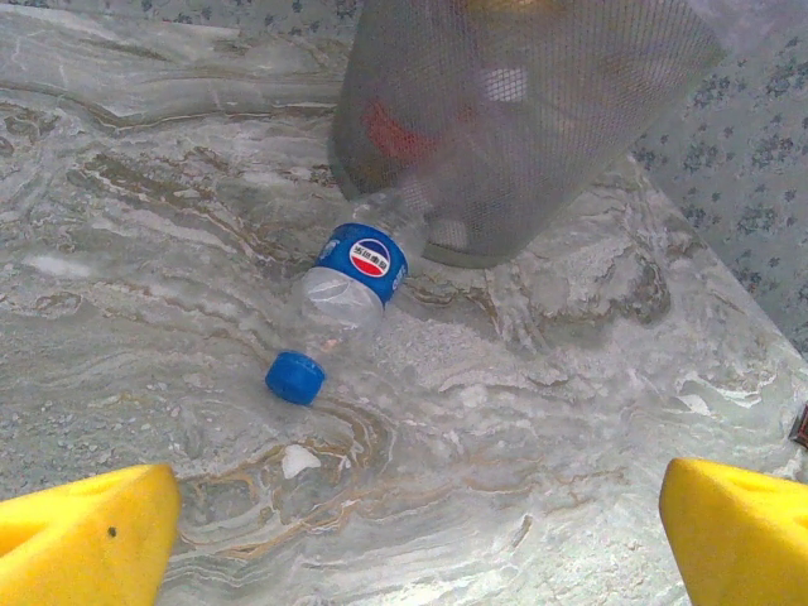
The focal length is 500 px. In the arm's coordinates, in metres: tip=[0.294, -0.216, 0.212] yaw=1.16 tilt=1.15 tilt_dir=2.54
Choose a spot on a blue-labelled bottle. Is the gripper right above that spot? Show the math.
Blue-labelled bottle: pixel (354, 272)
Spot straight below the gripper: below the picture
Offset right in the picture: about 0.016 m
Offset up in the picture: about 0.168 m
Picture right, in the arm's axes = (cos(yaw), sin(yaw)) = (cos(1.16), sin(1.16)) = (0.399, 0.917)
Picture up, in the arm's axes = (-sin(yaw), cos(yaw)) = (-0.917, 0.399)
Move = offset right * picture right + offset up * picture up = 0.016 * (0.399, 0.917) + 0.168 * (-0.917, 0.399) = (-0.148, 0.082) m
Target = tip + move = (0.294, -0.216) + (-0.148, 0.082) = (0.146, -0.134) m
Length of the move = sqrt((-0.148)^2 + 0.082^2) = 0.169 m
Lined up (within 0.02 m)? 0.169 >= 0.02, so no
